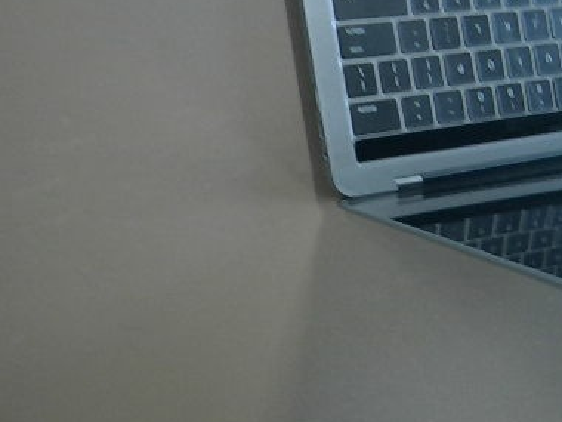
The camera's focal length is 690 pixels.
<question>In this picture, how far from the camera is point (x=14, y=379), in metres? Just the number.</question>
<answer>0.271</answer>
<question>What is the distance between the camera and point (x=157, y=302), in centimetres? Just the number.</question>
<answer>29.7</answer>
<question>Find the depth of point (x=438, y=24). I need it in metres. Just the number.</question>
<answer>0.353</answer>
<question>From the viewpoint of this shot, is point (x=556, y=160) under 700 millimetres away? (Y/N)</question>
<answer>Y</answer>
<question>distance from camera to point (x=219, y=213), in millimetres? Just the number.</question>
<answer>310</answer>
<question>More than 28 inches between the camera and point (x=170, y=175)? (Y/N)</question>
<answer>N</answer>
